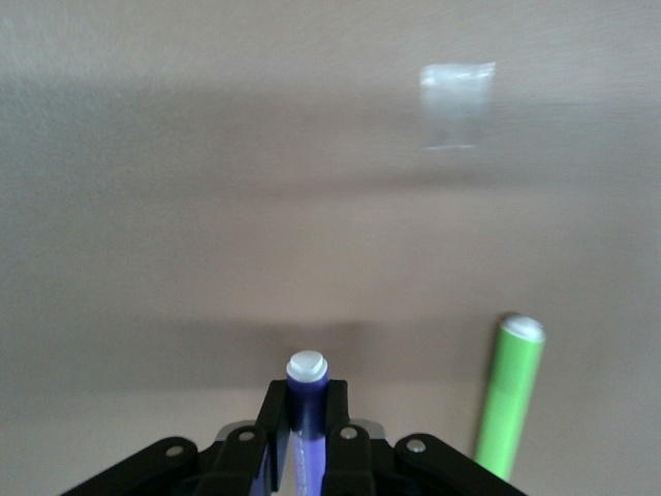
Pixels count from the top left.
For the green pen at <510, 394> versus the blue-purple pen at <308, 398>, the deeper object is the green pen.
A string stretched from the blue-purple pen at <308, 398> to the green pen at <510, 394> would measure 104mm.
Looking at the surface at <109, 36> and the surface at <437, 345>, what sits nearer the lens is the surface at <109, 36>.
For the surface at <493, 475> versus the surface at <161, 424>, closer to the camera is the surface at <493, 475>.
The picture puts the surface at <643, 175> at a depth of 165mm.
